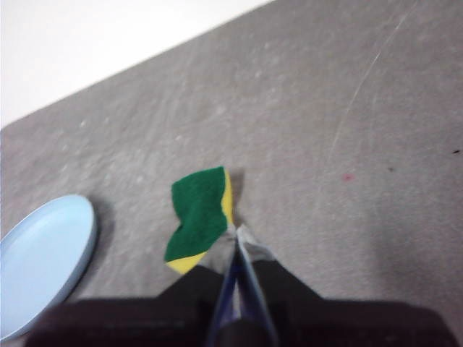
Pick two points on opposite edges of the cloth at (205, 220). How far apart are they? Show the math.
True size: about 5.8 cm
Endpoints: (177, 217), (233, 223)
Size in pixels = sqrt((233 - 177)^2 + (223 - 217)^2) = 56 px
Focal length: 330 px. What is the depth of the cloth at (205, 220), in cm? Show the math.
Distance = focal length * true size / size in pixels = 330 * 5.8 / 56 = 34.2 cm
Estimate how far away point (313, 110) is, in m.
0.394
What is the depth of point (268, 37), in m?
0.575
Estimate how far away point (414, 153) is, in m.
0.295
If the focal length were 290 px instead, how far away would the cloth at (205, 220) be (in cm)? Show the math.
Distance = focal length * true size / size in pixels = 290 * 5.8 / 56 = 30.0 cm
